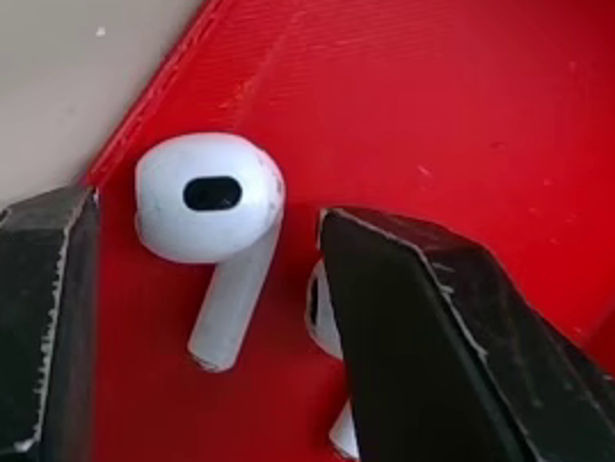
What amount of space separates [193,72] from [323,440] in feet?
0.173

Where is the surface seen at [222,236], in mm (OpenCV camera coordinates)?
(-10, 1, 101)

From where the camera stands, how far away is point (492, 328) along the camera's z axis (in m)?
0.074

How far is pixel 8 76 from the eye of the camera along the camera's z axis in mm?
98

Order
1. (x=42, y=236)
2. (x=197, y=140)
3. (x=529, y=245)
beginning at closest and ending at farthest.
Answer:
(x=42, y=236)
(x=197, y=140)
(x=529, y=245)

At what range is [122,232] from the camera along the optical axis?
110mm

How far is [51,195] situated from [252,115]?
2.6cm

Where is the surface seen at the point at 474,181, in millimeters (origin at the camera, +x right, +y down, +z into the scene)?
(20, -6, 117)

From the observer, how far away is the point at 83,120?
0.334 feet

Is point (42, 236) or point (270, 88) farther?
point (270, 88)

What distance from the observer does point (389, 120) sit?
0.365ft

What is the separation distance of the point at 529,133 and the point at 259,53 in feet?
0.116

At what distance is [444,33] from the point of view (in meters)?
0.109

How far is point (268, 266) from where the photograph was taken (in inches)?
4.35

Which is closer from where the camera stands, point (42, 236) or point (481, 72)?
point (42, 236)

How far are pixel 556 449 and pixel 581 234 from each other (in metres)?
0.062

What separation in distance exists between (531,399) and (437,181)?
50 mm

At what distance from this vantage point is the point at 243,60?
10.5cm

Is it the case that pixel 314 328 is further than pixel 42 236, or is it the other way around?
pixel 314 328

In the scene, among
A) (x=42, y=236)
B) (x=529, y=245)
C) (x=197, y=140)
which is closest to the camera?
(x=42, y=236)

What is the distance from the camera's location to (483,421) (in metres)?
0.069

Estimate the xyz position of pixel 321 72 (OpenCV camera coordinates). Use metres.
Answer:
(0.001, -0.019, 0.107)

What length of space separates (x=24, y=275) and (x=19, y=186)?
0.104 ft
